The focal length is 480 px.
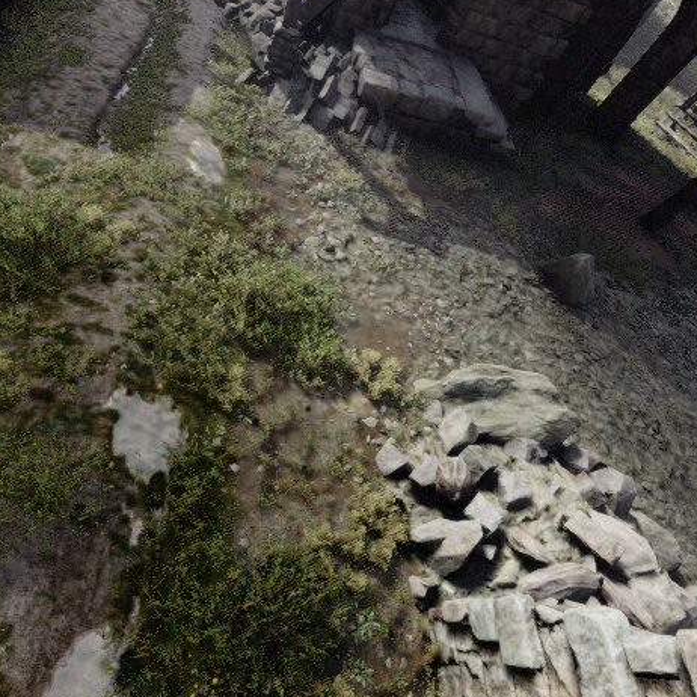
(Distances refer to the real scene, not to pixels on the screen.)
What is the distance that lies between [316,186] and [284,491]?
635 centimetres

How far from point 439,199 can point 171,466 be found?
8.45 meters

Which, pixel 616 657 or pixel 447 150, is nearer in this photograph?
pixel 616 657

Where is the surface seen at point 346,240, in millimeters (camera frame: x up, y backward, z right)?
(1978, -9078, -89)

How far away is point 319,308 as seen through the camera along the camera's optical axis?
302 inches

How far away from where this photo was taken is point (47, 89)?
8372 millimetres

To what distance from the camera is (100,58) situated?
31.3ft

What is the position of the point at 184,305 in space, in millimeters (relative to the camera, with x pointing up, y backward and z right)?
(603, -6706, -2355)

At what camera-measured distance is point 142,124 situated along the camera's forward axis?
28.8 feet

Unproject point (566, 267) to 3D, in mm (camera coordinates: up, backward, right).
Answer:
(1594, -10309, 4318)

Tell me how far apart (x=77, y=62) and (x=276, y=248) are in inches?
227

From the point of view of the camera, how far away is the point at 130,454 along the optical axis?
5114mm

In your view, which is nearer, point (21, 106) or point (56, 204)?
point (56, 204)

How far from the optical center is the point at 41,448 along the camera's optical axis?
4450mm

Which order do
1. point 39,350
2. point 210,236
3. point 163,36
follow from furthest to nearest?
point 163,36
point 210,236
point 39,350

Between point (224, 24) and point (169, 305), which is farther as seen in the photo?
point (224, 24)

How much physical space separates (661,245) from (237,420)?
43.7ft

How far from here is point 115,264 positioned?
6.56 meters

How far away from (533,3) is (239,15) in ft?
23.8

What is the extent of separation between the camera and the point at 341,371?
23.5 ft

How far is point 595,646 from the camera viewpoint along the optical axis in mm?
3377

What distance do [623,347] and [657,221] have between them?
5772mm

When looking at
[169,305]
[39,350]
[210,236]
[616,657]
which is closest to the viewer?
[616,657]
